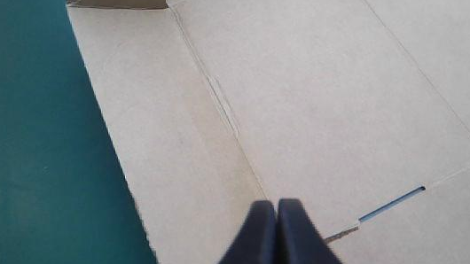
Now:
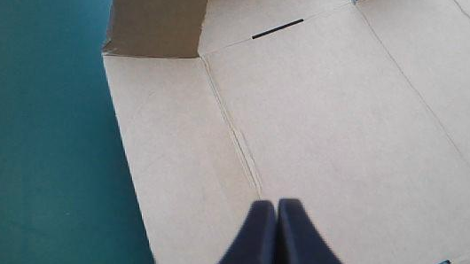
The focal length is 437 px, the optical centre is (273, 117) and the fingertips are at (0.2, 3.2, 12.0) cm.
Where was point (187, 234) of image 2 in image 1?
[166, 175]
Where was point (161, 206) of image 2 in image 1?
[138, 150]
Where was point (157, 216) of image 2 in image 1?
[134, 159]
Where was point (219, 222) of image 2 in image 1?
[198, 164]
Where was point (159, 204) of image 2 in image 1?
[135, 148]
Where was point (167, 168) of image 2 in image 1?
[141, 115]
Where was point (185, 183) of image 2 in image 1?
[161, 128]
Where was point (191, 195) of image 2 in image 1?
[167, 139]
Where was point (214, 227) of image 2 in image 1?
[192, 168]
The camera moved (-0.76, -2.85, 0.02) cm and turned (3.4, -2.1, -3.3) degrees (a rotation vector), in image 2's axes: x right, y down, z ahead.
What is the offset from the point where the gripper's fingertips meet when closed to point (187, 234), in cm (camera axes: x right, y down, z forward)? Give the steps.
Match in image 1: (166, 175)
Lens distortion: small
Corrected for the turn = (166, 175) rotated by (-3.4, 2.1, 3.3) degrees = (178, 195)
Disparity in y = 195 - 234 = -39 px
Pixels from centre = 195 - 117 = 78 px
Depth = (focal length * move down - pixels from centre * move ahead) / disparity = (437 * (-2.85) - 78 * 0.02) / (-39) = (-1245.45 - 1.56) / (-39) = -1247.01 / (-39) = 32.0 cm
Right of the camera = (x - centre x) * depth / focal length = (187 - 273) * 32.0 / 437 = -6.3 cm
Down from the camera = (y - centre y) * depth / focal length = (234 - 117) * 32.0 / 437 = 8.6 cm
Offset = (right, down, depth) - fingertips = (-6.3, 8.6, 32.0) - (0.2, 3.2, 12.0) = (-6.5, 5.4, 20.0) cm
Would closing now pinch that exact spot? no
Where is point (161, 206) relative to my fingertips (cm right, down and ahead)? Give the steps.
Match in image 1: (138, 150)
Lens distortion: small
Corrected for the turn = (138, 150) rotated by (-3.4, 2.1, 3.3) degrees = (152, 168)
Disparity in y = 168 - 206 = -38 px
Pixels from centre = 168 - 117 = 51 px
Depth = (focal length * move down - pixels from centre * move ahead) / disparity = (437 * (-2.85) - 51 * 0.02) / (-38) = (-1245.45 - 1.02) / (-38) = -1246.47 / (-38) = 32.8 cm
Right of the camera = (x - centre x) * depth / focal length = (161 - 273) * 32.8 / 437 = -8.4 cm
Down from the camera = (y - centre y) * depth / focal length = (206 - 117) * 32.8 / 437 = 6.7 cm
Offset = (right, down, depth) - fingertips = (-8.4, 6.7, 32.8) - (0.2, 3.2, 12.0) = (-8.6, 3.5, 20.8) cm
Would closing now pinch that exact spot? no
